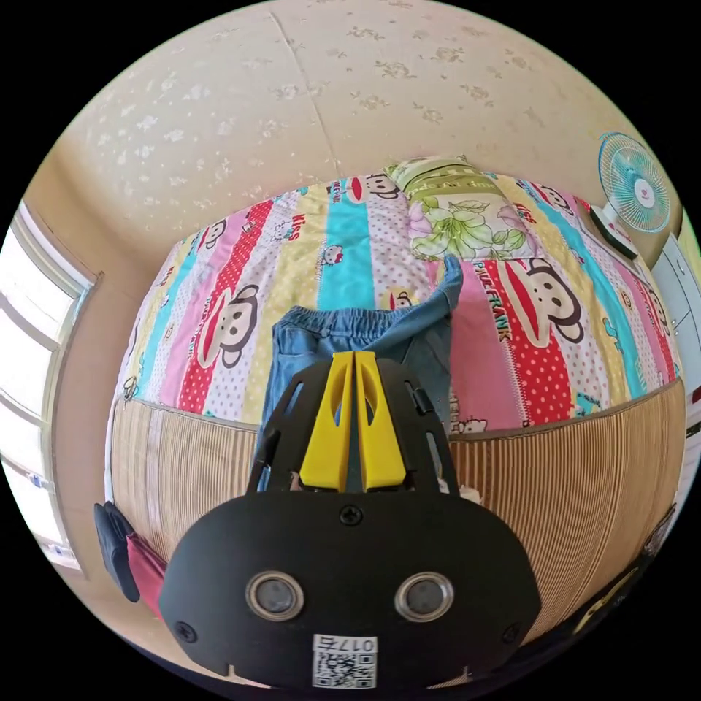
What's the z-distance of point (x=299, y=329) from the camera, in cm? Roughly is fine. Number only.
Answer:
35
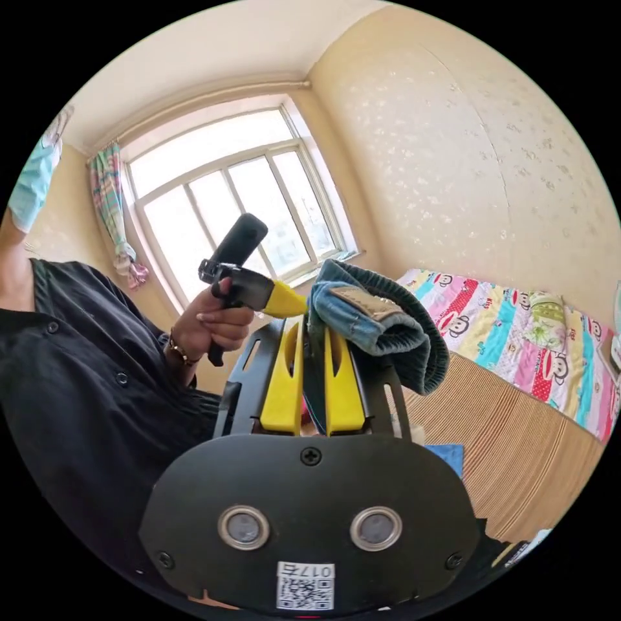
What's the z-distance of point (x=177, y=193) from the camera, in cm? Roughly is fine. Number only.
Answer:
136
